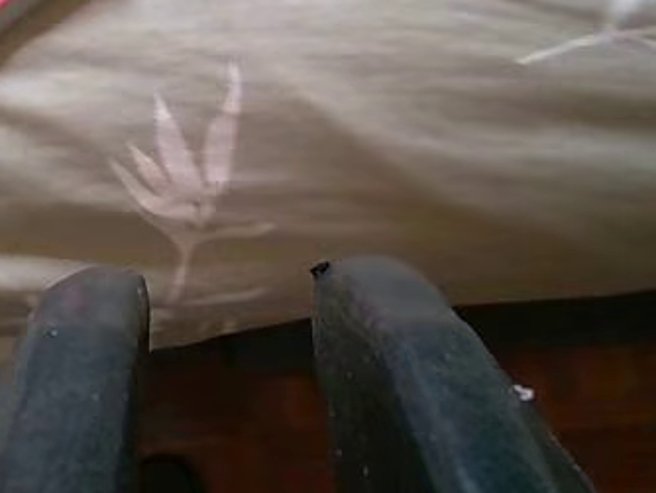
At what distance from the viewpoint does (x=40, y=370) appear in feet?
0.216

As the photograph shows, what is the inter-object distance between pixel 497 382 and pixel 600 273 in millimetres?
257

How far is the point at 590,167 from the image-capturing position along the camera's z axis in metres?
0.278

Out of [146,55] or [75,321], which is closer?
[75,321]

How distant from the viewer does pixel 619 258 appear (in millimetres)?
306

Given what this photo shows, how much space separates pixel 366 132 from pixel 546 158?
6.2 centimetres

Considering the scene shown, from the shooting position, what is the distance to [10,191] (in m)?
0.248

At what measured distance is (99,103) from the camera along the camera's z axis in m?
0.249

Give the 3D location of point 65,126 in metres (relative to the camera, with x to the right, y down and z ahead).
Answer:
(-0.085, -0.039, 0.248)

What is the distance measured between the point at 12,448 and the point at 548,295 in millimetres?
289

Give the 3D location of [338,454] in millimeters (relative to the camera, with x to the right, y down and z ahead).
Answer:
(1, 24, 92)

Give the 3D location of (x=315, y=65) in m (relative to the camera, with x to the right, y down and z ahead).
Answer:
(-0.005, -0.059, 0.258)

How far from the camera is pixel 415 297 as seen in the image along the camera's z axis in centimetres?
8.4

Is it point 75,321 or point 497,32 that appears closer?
point 75,321

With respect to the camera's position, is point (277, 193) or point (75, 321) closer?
point (75, 321)

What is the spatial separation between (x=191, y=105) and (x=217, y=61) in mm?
16

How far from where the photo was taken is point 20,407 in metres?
0.061

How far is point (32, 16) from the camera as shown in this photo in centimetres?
24.5

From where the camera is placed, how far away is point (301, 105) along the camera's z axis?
25.8 centimetres

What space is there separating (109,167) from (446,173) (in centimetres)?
11.2

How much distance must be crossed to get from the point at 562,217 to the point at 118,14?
166 mm
